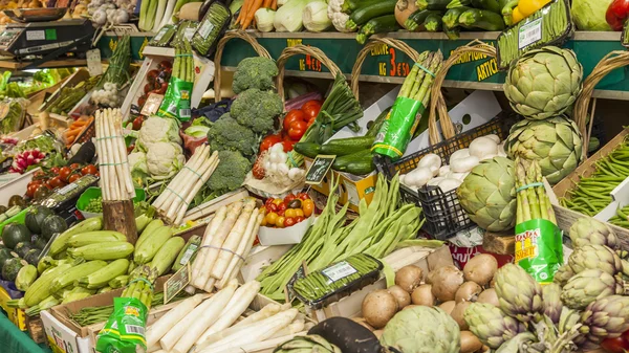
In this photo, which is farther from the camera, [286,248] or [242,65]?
[242,65]

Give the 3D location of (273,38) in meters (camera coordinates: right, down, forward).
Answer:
(-0.29, -0.97, 5.16)

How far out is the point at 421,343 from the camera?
89.8 inches

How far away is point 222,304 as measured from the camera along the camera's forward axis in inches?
128

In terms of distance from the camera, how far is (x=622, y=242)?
2.57 metres

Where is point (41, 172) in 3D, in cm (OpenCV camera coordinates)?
(-218, -3, 590)

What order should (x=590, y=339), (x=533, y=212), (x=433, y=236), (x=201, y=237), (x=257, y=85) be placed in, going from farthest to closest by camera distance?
(x=257, y=85), (x=201, y=237), (x=433, y=236), (x=533, y=212), (x=590, y=339)

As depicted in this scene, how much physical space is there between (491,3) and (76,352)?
2.45 meters

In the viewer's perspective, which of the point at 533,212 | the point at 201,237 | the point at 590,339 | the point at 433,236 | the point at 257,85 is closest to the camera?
the point at 590,339

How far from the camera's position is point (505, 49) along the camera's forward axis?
3.28 meters

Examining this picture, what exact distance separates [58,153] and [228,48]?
1779mm

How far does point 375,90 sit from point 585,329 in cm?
312

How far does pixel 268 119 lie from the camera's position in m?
4.76

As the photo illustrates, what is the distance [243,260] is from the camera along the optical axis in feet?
11.7

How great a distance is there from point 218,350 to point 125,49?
4.76m

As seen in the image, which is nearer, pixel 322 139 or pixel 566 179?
pixel 566 179

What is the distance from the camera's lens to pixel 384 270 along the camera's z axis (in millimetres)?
3088

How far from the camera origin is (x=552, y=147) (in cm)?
305

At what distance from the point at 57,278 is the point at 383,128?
1791 millimetres

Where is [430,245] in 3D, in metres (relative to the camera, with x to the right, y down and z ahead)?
(0.52, 0.31, 3.29)

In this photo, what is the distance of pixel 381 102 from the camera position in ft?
14.5

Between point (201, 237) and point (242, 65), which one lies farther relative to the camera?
point (242, 65)

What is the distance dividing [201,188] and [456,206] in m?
1.99
